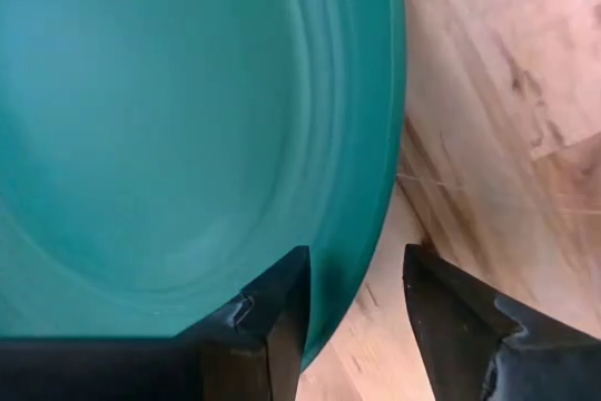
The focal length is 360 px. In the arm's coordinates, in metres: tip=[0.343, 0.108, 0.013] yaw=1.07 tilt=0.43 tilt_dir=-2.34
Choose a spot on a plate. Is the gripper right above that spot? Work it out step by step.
Plate: pixel (188, 120)
Going straight down, the gripper lands at: (362, 258)
Gap right in the image: about -0.067 m
Gap up in the image: about 0.040 m
Image right, in the arm's axes = (cos(yaw), sin(yaw)) = (cos(1.07), sin(1.07)) = (0.480, 0.877)
Image up, in the arm's axes = (-sin(yaw), cos(yaw)) = (-0.877, 0.480)
Move = gap right * image right + gap up * image up = -0.067 * (0.480, 0.877) + 0.040 * (-0.877, 0.480) = (-0.067, -0.040) m
Target = tip + move = (0.343, 0.108) + (-0.067, -0.040) = (0.276, 0.068) m
Length of the move = sqrt((-0.067)^2 + (-0.040)^2) = 0.078 m
Lined up (within 0.02 m)? 0.078 >= 0.02, so no
